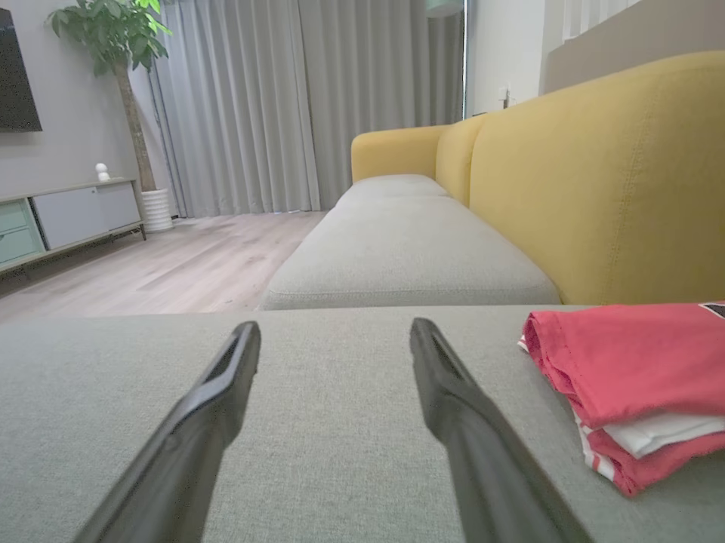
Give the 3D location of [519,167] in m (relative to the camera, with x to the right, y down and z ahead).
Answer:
(0.388, -0.256, 0.977)

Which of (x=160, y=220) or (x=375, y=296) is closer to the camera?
(x=375, y=296)

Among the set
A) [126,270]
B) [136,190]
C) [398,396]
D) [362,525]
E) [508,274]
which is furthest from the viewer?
[136,190]

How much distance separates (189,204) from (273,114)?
1.30 m

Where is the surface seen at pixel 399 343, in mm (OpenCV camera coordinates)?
(38, 74, 382)

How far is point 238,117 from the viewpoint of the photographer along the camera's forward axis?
11.895 feet

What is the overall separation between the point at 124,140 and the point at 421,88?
2.65 metres

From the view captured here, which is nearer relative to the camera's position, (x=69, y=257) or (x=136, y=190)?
(x=69, y=257)

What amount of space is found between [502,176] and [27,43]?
3.11 m

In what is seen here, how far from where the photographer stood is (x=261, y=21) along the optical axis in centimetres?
338.1

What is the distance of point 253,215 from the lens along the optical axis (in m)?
3.78

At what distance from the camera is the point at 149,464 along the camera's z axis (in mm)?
59

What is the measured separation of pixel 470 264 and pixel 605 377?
0.46 meters

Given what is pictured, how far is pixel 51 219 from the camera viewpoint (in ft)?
6.76

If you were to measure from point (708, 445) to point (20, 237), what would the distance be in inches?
104.83

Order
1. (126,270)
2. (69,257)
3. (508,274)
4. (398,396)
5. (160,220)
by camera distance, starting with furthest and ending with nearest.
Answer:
(160,220) → (69,257) → (126,270) → (508,274) → (398,396)

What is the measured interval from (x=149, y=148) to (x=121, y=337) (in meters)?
3.75

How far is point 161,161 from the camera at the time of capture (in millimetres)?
3752

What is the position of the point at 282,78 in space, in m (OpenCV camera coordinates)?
(-0.738, -1.774, 3.502)

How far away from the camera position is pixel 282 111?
3.58 meters

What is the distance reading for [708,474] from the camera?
226 mm

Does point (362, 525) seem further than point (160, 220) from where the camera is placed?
No

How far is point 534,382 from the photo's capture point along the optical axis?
1.033ft
